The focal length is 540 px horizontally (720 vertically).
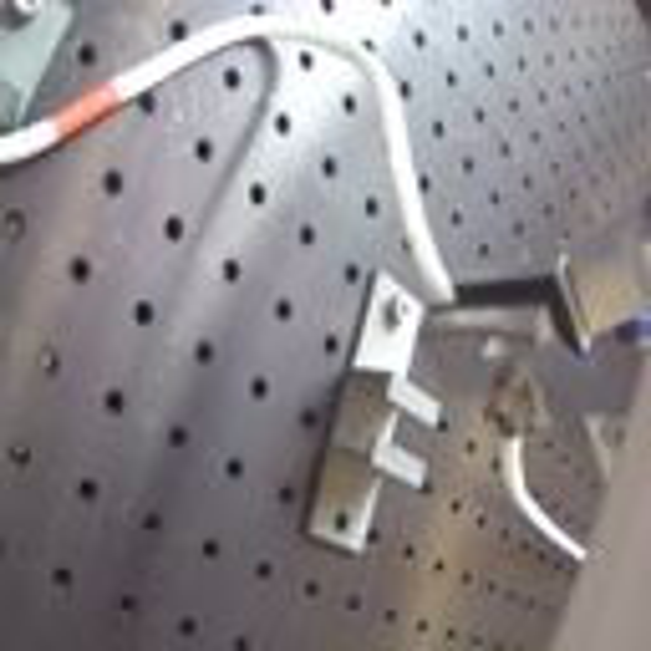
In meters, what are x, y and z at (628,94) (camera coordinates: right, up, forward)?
(0.250, 0.149, 0.387)

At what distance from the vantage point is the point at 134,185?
0.551ft

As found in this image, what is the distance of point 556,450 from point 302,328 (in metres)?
0.199

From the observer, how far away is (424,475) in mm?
249

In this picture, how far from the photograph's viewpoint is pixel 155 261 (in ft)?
0.569

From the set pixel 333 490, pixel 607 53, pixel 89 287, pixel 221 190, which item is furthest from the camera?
pixel 607 53

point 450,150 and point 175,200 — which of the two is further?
point 450,150

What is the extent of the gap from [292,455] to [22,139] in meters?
0.130

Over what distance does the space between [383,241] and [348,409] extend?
58 millimetres

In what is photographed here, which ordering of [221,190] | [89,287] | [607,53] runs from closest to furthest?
[89,287]
[221,190]
[607,53]

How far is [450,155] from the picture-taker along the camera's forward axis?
0.255 meters

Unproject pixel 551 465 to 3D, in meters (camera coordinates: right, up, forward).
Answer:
(0.140, -0.065, 0.315)

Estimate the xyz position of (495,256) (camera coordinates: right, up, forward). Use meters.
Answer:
(0.089, 0.029, 0.277)

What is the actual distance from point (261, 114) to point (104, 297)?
78 mm

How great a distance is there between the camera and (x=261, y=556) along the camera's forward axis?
199mm

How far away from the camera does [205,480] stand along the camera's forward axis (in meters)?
0.186

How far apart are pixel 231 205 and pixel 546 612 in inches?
11.60

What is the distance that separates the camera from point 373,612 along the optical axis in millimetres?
233

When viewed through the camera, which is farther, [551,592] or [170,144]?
[551,592]

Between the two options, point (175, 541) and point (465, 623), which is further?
point (465, 623)

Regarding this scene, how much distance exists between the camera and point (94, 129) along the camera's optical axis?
0.159 m

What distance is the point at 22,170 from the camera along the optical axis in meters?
0.146

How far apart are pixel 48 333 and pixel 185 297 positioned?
48 millimetres
